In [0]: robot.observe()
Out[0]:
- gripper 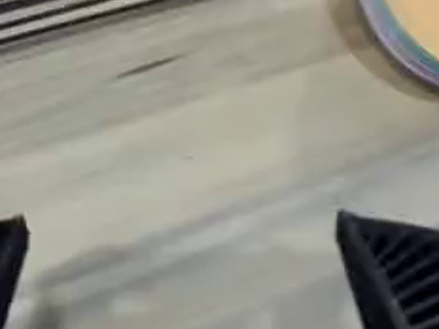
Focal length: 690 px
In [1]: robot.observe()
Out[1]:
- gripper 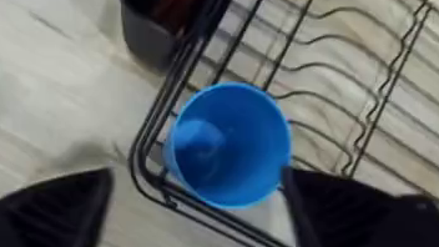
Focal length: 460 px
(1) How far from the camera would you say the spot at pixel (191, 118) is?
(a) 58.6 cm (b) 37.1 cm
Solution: (b)
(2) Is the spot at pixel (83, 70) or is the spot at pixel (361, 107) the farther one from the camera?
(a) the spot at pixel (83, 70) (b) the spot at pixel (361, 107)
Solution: (b)
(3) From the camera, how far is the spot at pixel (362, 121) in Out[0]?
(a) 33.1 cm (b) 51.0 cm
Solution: (b)
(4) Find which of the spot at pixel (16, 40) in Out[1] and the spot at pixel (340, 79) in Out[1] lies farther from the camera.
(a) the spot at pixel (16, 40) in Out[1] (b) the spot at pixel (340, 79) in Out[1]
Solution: (b)
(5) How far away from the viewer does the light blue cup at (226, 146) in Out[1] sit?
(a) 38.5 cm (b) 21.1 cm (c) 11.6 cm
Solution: (a)
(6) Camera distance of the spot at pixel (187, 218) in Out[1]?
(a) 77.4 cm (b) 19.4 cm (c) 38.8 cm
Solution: (c)
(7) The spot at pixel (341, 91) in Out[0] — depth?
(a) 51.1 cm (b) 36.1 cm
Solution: (a)
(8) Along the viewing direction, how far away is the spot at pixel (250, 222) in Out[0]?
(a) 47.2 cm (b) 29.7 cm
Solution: (a)
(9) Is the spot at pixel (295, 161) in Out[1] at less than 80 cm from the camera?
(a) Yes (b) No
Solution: (a)
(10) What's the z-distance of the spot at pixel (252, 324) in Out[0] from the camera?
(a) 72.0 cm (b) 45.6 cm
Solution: (b)
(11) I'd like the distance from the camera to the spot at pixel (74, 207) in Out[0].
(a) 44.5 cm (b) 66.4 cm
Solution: (a)
